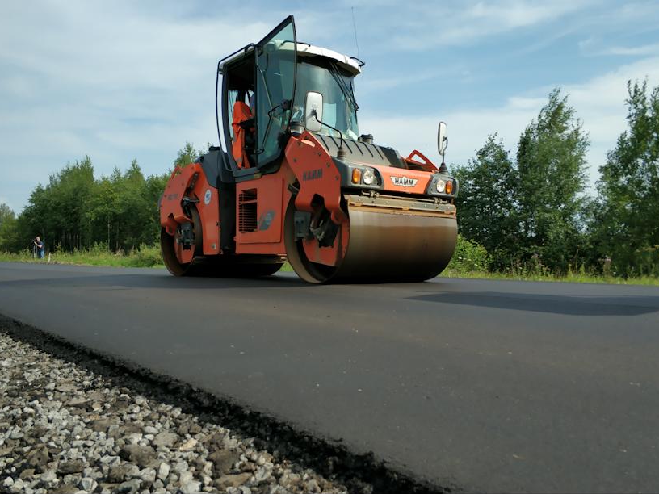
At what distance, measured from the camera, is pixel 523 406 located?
1907mm

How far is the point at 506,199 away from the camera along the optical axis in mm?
32099

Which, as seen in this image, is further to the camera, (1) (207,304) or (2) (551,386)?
(1) (207,304)

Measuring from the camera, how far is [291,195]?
6.97m

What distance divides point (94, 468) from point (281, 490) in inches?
22.7

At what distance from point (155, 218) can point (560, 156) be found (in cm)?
3386

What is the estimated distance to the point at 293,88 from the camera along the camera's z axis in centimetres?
702

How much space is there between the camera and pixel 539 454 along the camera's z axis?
1.51m

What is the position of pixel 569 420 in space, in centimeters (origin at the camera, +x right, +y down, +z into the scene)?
(76, 55, 176)

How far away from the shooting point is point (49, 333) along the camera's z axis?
366cm

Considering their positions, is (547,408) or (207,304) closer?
(547,408)

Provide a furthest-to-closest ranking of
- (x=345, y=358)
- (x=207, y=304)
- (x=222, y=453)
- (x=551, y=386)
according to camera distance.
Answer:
1. (x=207, y=304)
2. (x=345, y=358)
3. (x=551, y=386)
4. (x=222, y=453)

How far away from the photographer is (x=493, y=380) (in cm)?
222

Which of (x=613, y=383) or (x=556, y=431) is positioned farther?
(x=613, y=383)

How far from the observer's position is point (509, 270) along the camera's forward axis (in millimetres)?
12691

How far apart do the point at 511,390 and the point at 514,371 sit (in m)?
0.27

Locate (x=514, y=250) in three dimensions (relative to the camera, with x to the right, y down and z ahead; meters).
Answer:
(9.81, 0.19, 29.60)

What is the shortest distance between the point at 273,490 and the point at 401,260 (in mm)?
5156

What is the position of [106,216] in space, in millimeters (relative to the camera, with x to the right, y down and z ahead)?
(-20566, -2793, 51651)

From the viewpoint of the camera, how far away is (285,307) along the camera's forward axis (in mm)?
4468

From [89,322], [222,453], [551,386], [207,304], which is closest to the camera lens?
[222,453]

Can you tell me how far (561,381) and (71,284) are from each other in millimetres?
6646

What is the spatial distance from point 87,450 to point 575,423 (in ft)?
4.97
